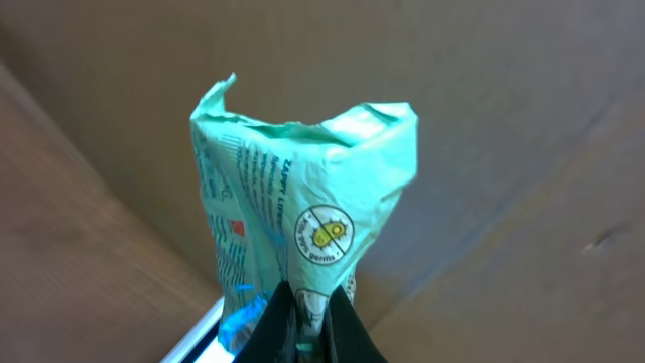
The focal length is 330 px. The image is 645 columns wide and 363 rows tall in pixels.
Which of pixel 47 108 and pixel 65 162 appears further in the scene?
pixel 47 108

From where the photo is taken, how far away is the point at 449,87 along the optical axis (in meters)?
0.173

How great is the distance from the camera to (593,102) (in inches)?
5.82

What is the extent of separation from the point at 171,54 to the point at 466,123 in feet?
0.721

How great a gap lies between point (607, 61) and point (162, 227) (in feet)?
1.110

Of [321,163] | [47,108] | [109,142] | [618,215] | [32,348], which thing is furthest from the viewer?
[47,108]

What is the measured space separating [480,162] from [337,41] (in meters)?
0.106

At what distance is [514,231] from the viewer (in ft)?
0.586

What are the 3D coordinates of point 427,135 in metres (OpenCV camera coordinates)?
(0.061, -0.025, 0.184)

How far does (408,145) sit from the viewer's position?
77mm

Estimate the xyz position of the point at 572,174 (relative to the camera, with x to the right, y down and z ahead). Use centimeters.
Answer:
(12.5, -0.3, 15.9)

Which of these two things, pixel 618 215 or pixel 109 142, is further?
pixel 109 142

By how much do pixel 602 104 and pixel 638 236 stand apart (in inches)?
2.62

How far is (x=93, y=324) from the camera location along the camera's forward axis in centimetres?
22.5

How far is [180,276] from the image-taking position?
28.3 centimetres

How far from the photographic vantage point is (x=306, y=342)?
84 millimetres

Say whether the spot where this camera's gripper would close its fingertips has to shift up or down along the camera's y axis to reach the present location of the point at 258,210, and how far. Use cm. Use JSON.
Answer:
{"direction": "up", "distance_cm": 2.7}

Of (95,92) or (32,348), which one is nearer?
(32,348)

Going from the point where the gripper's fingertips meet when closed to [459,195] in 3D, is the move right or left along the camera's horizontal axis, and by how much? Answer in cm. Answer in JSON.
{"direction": "right", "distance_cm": 8.0}

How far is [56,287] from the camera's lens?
231 mm

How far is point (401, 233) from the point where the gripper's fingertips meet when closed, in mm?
125

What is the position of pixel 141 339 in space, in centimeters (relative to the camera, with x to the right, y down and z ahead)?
(-12.8, 11.4, 23.2)

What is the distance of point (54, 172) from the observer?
30.3cm

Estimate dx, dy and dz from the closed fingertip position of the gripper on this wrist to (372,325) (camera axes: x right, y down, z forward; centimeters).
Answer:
(3.9, 7.1, 14.4)

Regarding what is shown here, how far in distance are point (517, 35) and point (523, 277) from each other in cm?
12.9

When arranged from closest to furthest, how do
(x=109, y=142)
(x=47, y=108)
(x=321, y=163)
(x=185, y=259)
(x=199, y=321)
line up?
(x=321, y=163), (x=199, y=321), (x=185, y=259), (x=109, y=142), (x=47, y=108)

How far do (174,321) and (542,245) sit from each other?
10.11 inches
